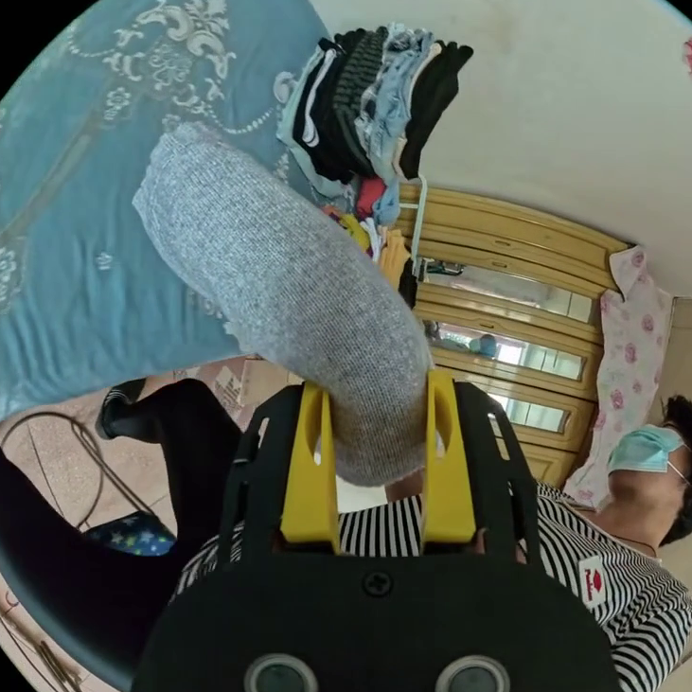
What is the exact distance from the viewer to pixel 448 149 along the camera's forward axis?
125.2 centimetres

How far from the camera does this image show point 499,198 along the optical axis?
1.595m

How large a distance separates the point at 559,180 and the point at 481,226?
0.651 m

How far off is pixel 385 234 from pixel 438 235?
1.053 metres

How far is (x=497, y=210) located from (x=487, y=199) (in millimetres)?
111

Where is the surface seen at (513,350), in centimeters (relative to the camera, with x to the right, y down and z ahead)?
(121.1, 0.5, 168.2)

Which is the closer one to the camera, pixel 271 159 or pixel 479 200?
pixel 271 159

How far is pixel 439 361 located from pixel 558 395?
3.178 feet

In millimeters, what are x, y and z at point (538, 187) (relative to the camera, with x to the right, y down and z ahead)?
(1186, -1076, 1266)

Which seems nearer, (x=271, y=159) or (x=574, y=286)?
(x=271, y=159)

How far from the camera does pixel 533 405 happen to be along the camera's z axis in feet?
5.373

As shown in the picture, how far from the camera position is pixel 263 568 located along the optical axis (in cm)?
4.5

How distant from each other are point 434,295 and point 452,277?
189 mm

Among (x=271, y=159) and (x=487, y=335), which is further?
(x=487, y=335)

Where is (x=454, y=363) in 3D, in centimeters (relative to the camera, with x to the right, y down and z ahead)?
(80.7, 11.4, 185.8)

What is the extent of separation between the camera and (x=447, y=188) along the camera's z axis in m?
1.723

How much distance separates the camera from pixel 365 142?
0.705m

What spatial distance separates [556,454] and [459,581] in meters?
2.332

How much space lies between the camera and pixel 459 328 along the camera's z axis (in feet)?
5.997

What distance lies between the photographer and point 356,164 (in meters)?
0.843

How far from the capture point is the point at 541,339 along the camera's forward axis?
1.569m
